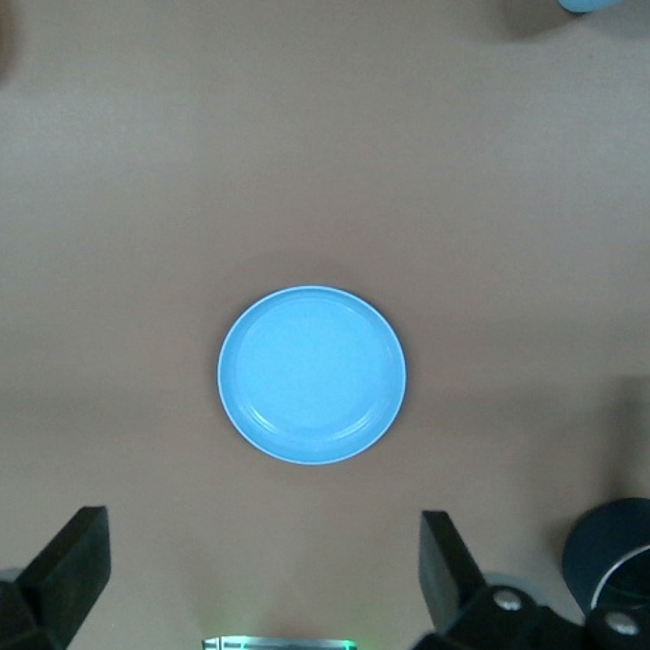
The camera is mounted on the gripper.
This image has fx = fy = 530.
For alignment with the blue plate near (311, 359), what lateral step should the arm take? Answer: Right: 2.2 centimetres.
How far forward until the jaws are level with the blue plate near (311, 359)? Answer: Approximately 41.4 centimetres.
